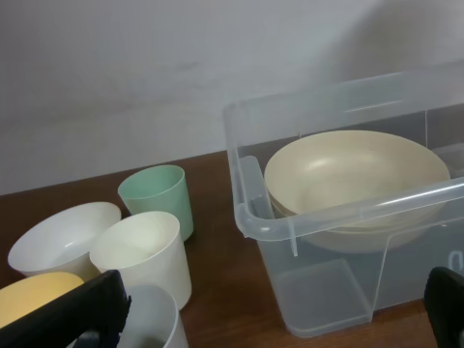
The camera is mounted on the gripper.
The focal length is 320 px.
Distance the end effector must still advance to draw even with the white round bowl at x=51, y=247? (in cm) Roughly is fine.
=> Roughly 24 cm.
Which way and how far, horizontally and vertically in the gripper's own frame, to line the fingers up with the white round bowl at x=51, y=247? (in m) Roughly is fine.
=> 0.29 m left, 0.19 m down.
